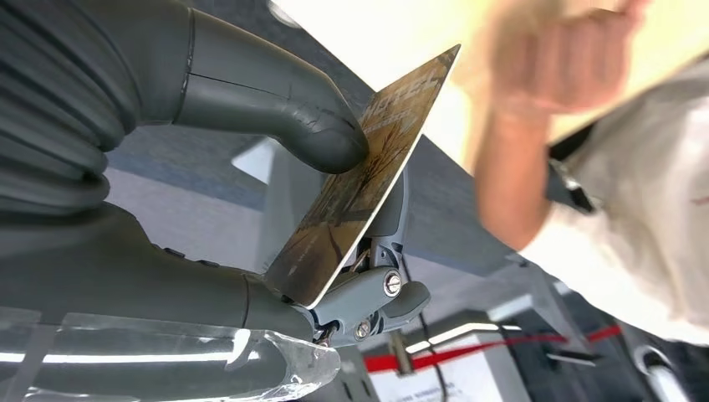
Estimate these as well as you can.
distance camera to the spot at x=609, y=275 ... 50.6 cm
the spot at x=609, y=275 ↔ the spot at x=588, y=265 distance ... 3.6 cm
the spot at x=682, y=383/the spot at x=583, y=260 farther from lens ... The spot at x=682, y=383
